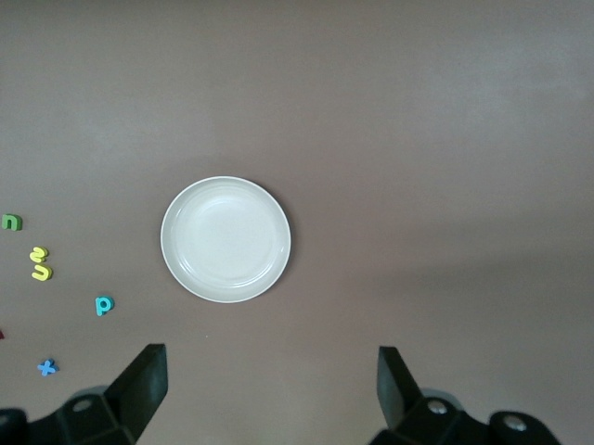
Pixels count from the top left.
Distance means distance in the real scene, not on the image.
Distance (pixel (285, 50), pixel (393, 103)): 180 mm
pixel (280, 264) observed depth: 562 mm
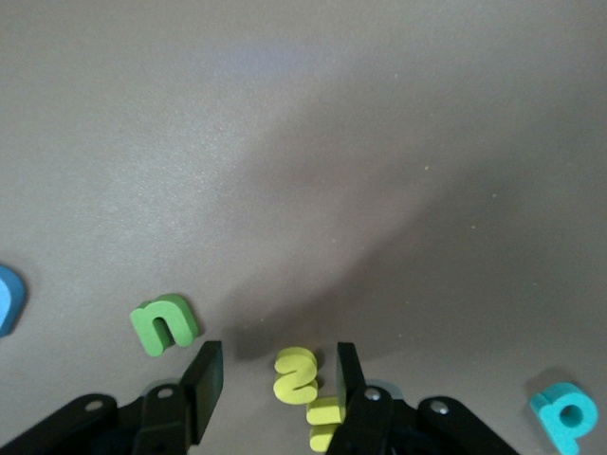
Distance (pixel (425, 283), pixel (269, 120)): 100 mm
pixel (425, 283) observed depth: 167 mm
